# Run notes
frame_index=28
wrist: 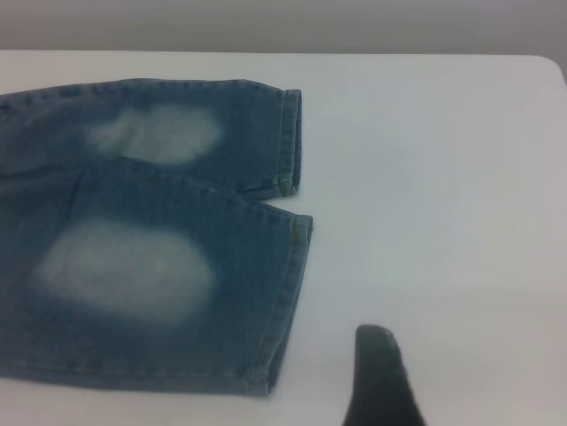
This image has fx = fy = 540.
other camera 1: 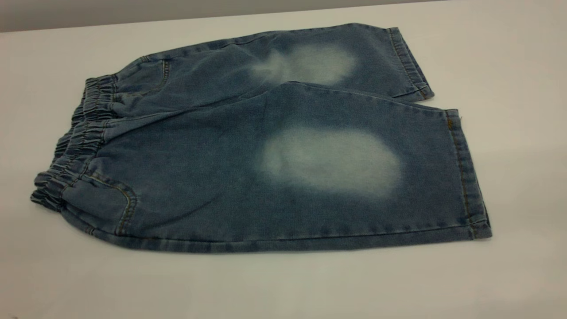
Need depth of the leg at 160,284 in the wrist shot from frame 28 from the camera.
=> That's 499 mm.
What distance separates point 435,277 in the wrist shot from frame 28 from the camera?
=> Roughly 495 mm.
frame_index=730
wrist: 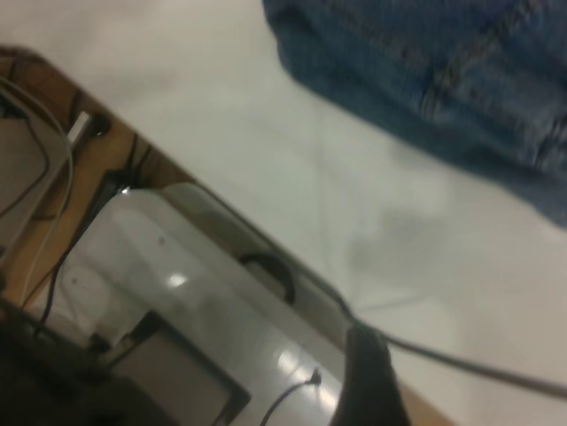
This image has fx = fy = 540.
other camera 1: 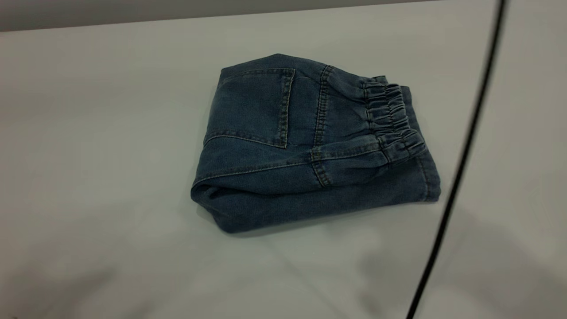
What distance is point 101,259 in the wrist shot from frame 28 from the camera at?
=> Point 101,259 in the wrist shot from frame 28 sits about 519 mm away.
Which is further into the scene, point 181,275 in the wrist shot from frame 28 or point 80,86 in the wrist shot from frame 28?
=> Point 80,86 in the wrist shot from frame 28 is farther.
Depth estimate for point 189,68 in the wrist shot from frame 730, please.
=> 413 mm.
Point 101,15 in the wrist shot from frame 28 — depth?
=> I'd estimate 807 mm.
